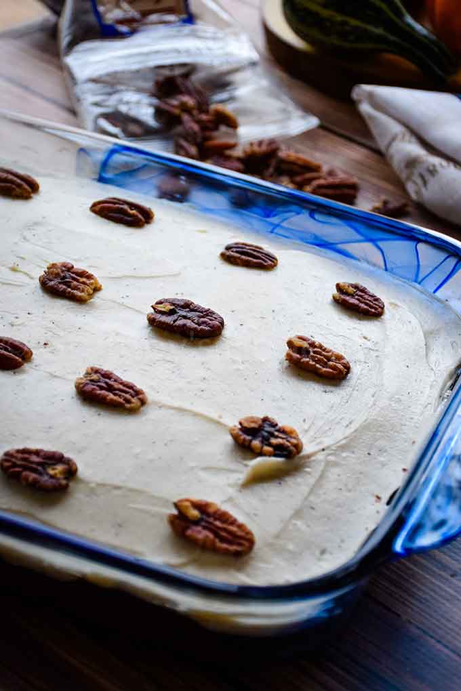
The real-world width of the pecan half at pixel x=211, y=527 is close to 15 millimetres.
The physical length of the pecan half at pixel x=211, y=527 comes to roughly 30 millimetres.
